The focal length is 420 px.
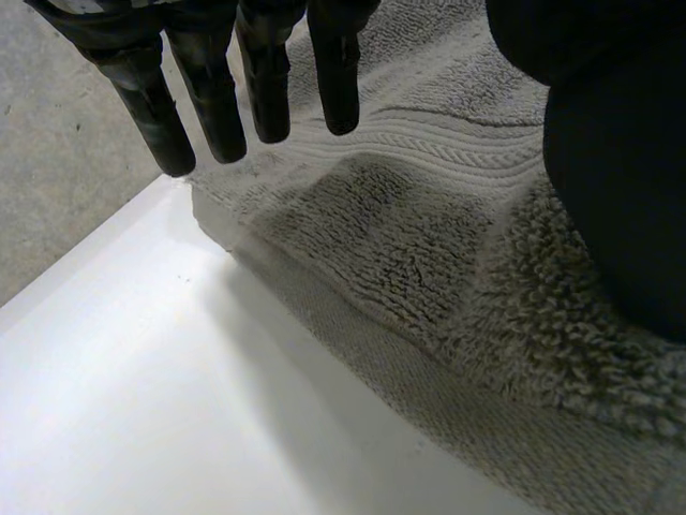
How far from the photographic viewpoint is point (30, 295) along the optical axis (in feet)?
1.504

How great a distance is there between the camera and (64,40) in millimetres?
472

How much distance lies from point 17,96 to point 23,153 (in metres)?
0.062

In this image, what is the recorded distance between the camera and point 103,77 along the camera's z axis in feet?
1.635

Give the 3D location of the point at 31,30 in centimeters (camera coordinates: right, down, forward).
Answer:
(-34.0, -25.1, 45.5)

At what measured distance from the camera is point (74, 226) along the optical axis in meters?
0.518

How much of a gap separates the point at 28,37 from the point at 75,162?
5.34 inches

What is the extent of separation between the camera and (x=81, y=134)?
1.643 ft

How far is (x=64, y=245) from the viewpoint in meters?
0.517

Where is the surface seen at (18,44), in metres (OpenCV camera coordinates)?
(-0.352, -0.234, 0.453)

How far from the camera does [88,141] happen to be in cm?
50.6

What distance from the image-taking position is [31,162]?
0.481 meters

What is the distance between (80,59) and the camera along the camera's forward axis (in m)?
0.484

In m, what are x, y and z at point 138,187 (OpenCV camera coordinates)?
(-0.267, -0.096, 0.545)
